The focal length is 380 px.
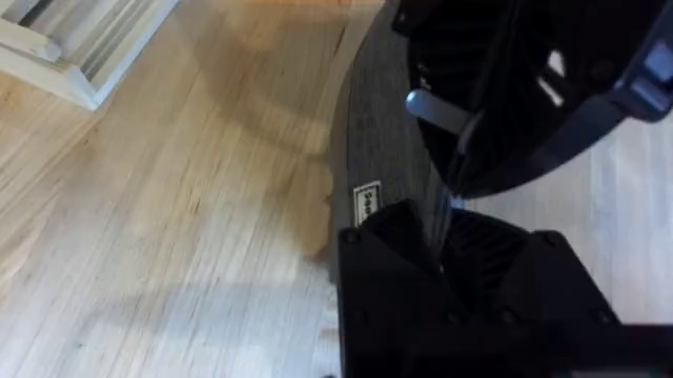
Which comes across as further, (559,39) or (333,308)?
(333,308)

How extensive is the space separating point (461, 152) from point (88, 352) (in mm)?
232

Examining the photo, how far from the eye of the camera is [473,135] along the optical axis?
0.138 meters

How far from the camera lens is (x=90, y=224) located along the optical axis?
0.245 metres

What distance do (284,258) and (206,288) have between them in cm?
5.2

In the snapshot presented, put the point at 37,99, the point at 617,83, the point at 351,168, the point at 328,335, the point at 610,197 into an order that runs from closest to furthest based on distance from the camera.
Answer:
the point at 617,83
the point at 351,168
the point at 328,335
the point at 37,99
the point at 610,197

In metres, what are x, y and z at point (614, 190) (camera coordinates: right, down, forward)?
(0.232, -0.002, 0.315)

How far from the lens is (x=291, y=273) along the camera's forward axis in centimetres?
25.4

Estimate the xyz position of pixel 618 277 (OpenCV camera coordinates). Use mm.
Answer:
(216, 64, 290)

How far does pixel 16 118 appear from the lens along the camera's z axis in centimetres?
25.9

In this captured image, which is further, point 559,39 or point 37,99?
point 37,99

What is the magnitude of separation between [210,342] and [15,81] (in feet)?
0.741

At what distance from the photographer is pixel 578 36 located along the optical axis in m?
0.098

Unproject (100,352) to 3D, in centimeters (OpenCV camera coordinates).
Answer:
(-13.6, 9.3, 22.3)

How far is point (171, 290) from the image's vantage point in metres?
0.239

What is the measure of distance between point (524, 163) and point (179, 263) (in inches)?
8.25

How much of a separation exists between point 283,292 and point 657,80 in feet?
0.699

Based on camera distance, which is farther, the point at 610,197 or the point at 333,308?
the point at 610,197

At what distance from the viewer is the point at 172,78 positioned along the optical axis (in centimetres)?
28.7

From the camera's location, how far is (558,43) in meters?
0.104

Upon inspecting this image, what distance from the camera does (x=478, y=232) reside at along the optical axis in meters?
0.160

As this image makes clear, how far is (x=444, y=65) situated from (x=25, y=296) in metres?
0.262

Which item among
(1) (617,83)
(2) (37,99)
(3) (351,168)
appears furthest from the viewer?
(2) (37,99)
